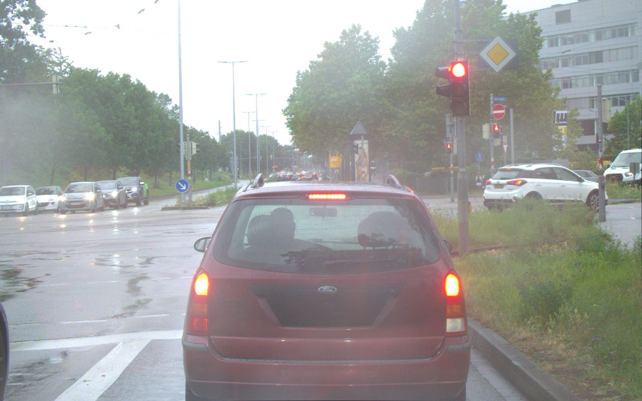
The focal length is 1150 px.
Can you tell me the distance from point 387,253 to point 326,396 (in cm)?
82

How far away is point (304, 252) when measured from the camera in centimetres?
614

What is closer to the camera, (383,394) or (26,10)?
(383,394)

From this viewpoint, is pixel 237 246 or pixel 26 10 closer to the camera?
pixel 237 246

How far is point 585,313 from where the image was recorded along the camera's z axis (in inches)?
401

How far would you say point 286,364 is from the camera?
6.08 meters

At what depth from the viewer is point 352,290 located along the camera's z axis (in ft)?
20.0

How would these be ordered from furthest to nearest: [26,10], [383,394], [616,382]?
[26,10]
[616,382]
[383,394]

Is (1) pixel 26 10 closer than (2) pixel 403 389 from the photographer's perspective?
No

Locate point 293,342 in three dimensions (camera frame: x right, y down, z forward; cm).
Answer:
(-14, 77, 609)

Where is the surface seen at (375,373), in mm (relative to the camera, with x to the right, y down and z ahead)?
(299, 932, 6072)

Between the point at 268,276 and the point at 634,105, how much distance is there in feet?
8.62

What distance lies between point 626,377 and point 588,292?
3.36 m

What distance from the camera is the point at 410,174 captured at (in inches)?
241

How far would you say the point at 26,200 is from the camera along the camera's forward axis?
53.6 metres

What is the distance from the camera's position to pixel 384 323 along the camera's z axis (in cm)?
608

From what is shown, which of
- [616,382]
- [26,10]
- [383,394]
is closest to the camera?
[383,394]

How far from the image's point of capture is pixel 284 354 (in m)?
6.11

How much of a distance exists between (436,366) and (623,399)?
1.61 m

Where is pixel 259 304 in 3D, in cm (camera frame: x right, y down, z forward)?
(-31, 57, 610)

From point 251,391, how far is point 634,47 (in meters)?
3.15

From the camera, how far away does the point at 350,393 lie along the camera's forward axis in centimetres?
602

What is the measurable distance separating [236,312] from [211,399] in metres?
0.47
